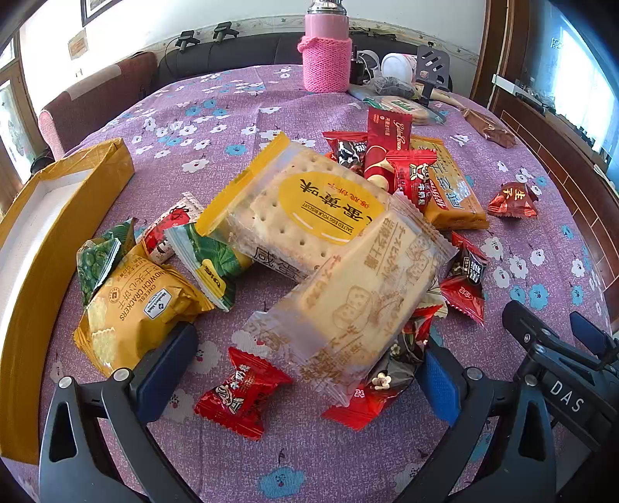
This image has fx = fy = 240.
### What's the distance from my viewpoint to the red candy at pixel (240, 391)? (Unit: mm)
80 mm.

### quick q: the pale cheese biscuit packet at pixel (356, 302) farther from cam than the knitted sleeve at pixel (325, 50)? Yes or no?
No.

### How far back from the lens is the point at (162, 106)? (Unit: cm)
35.9 cm.

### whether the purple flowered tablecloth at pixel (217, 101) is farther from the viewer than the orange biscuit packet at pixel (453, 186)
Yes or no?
Yes.

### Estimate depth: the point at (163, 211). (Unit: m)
0.166 m.

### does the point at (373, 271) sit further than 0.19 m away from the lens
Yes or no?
No.

